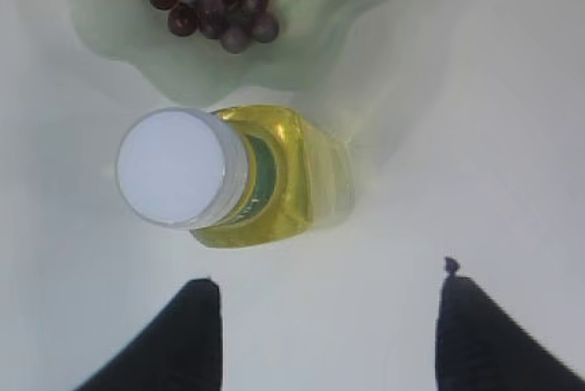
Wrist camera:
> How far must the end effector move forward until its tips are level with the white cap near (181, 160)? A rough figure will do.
10 cm.
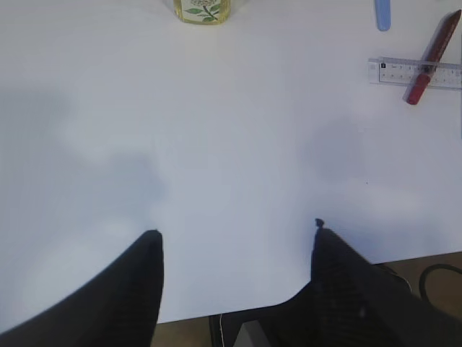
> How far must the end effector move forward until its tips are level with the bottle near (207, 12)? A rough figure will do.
30 cm.
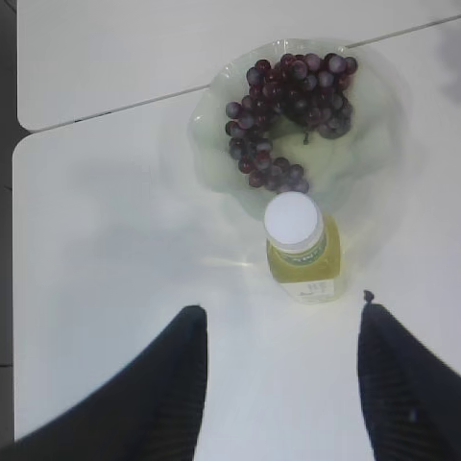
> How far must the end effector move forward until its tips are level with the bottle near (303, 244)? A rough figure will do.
19 cm.
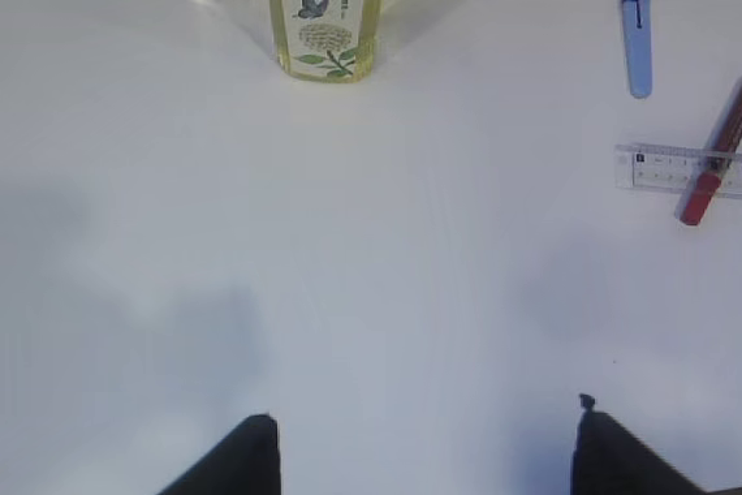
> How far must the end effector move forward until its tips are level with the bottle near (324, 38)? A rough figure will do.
28 cm.
